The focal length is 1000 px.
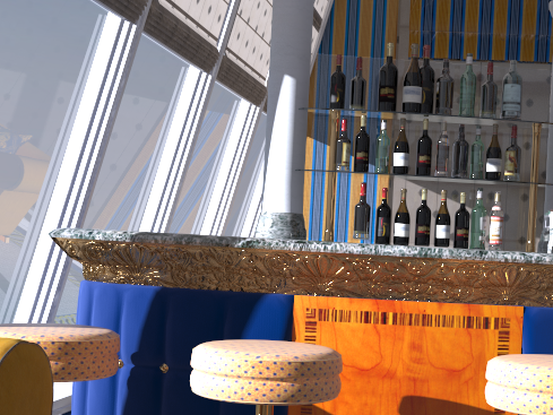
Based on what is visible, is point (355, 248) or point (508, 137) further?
point (508, 137)

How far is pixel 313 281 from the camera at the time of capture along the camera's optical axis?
300 cm

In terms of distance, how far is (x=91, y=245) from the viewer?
3144 millimetres

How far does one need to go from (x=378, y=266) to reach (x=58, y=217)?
2.84 meters

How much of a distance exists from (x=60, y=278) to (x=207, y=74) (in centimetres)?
204

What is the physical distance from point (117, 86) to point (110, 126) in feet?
0.69

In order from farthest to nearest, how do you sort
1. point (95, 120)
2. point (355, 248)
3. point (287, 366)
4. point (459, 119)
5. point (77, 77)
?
point (77, 77)
point (95, 120)
point (459, 119)
point (355, 248)
point (287, 366)

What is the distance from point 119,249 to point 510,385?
1.28 metres

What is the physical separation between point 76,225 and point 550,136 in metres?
2.51

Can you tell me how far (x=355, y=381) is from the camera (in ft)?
9.81

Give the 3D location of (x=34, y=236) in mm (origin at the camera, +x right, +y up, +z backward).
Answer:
(-6134, -764, -26283)

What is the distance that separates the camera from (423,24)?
31.1ft

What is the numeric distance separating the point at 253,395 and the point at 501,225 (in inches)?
83.1

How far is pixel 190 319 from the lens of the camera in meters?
3.06

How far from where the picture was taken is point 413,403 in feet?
9.77

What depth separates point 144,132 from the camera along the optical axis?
28180 millimetres

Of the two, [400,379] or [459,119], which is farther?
[459,119]

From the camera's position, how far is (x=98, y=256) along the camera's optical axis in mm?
3157

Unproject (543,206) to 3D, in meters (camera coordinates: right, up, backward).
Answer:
(1.18, 0.01, -4.35)

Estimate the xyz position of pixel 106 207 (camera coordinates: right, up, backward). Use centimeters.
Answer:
(-455, -1, -2768)

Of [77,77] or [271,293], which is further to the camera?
[77,77]

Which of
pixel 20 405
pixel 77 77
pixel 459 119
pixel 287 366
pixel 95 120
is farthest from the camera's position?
pixel 77 77

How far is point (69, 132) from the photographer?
26750 millimetres
